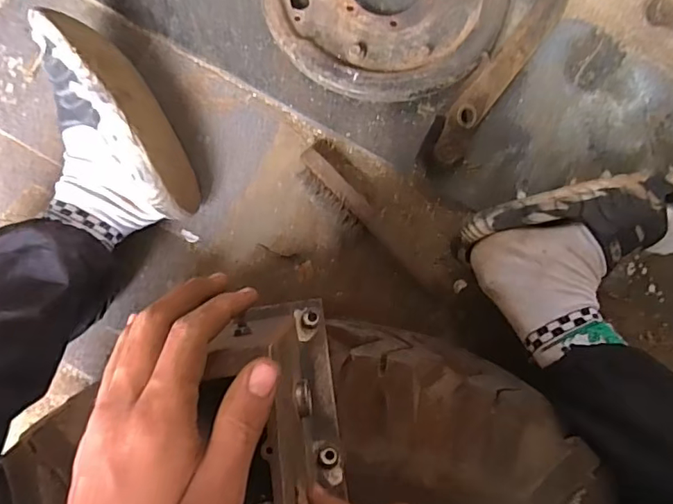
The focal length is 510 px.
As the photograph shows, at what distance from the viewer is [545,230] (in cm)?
51.4

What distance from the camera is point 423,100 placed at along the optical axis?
0.614 meters

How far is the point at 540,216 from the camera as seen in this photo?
1.698ft

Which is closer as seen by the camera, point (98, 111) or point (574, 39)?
point (98, 111)

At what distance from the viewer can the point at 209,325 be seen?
0.269 meters

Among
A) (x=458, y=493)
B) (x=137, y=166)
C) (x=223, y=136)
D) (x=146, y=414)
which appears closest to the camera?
(x=146, y=414)

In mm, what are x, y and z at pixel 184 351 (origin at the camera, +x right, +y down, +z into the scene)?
(-72, 47, 256)

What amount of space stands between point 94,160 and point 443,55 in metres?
0.406

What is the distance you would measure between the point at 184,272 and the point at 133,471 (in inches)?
16.15

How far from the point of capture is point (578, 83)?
59.6cm

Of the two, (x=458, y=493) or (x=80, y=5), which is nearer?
(x=458, y=493)

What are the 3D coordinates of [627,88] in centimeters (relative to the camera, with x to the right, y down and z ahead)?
(35.6, -20.0, 59.1)

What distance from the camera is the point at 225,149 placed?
632 mm

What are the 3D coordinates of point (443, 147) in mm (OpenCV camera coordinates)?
(121, -119, 563)

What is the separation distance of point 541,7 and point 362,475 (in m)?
0.536

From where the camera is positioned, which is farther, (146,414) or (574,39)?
(574,39)

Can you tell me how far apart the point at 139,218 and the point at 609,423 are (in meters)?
0.511

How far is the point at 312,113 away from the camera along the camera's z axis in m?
0.620

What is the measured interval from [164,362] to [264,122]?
42.6 centimetres

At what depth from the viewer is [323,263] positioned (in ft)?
2.035

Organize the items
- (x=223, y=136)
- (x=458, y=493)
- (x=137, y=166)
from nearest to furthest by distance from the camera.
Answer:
(x=458, y=493)
(x=137, y=166)
(x=223, y=136)

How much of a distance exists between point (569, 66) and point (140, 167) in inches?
20.16

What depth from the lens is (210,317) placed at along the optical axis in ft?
0.888
